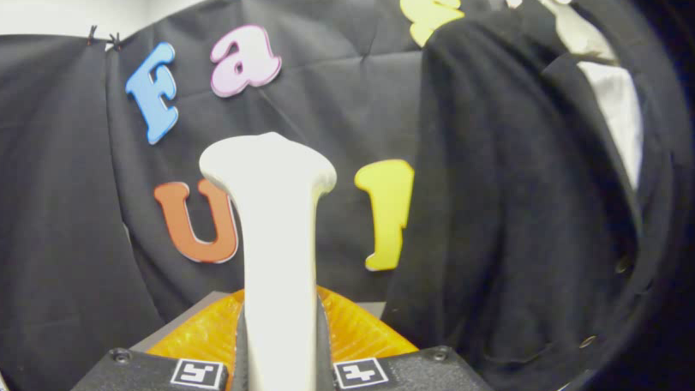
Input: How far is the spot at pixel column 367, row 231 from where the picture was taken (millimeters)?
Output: 677
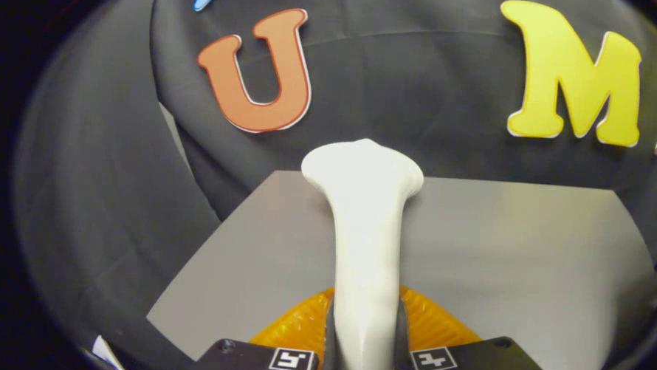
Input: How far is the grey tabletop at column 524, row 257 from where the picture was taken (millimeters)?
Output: 111
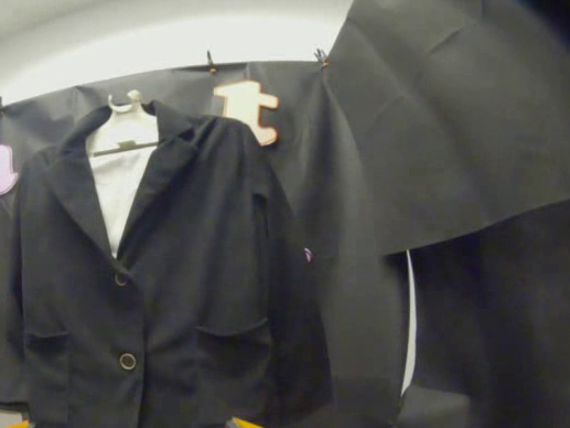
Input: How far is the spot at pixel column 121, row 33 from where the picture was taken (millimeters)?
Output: 1322
